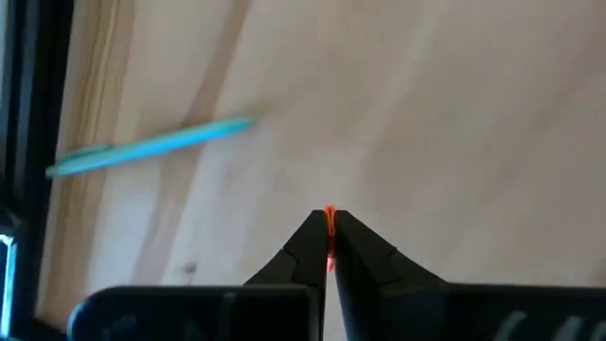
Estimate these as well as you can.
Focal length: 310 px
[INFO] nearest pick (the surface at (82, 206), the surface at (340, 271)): the surface at (340, 271)
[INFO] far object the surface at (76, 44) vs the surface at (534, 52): the surface at (76, 44)
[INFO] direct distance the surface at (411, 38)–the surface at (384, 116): 4.0 cm
